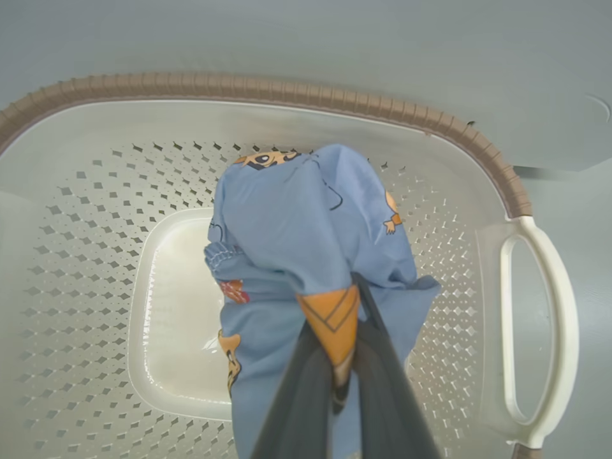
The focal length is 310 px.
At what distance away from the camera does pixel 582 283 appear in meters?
0.33

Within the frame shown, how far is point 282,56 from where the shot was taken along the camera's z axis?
167mm

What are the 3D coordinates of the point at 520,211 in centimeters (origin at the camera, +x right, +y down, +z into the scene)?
(11.2, -1.0, 15.2)

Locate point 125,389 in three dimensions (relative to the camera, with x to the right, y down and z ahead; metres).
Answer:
(-0.139, 0.124, 0.247)

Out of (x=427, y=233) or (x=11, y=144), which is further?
(x=427, y=233)

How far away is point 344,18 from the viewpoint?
0.14 m

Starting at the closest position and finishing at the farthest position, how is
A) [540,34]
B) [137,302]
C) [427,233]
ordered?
[540,34] < [427,233] < [137,302]

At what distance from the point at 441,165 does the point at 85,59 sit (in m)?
0.20

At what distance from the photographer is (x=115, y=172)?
0.22m

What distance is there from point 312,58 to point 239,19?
4.0cm

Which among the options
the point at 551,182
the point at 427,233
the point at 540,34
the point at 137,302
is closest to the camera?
the point at 540,34

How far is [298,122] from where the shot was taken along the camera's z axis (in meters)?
0.18

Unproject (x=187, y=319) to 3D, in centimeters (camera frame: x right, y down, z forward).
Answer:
(-9.8, 7.5, 26.9)

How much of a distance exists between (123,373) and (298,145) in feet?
0.73

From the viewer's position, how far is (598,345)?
1.032ft

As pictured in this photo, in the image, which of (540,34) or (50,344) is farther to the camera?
(50,344)

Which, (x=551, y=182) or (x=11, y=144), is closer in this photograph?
(x=11, y=144)

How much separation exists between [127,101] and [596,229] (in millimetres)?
492

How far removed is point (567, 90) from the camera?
17.3 centimetres

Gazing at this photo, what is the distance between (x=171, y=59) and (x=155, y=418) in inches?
9.77

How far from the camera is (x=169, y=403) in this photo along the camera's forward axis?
0.828ft

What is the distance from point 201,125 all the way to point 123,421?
0.714ft

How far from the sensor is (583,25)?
12.8 centimetres
